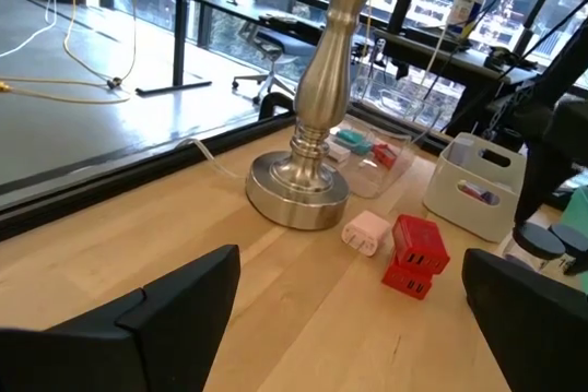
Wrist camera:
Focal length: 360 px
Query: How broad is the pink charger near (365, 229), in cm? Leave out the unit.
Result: 4.2
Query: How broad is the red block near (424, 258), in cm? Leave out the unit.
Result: 4.8
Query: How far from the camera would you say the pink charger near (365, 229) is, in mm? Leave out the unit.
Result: 395
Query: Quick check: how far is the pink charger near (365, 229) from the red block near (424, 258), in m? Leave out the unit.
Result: 0.076
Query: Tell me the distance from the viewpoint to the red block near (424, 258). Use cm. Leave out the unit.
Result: 34.3
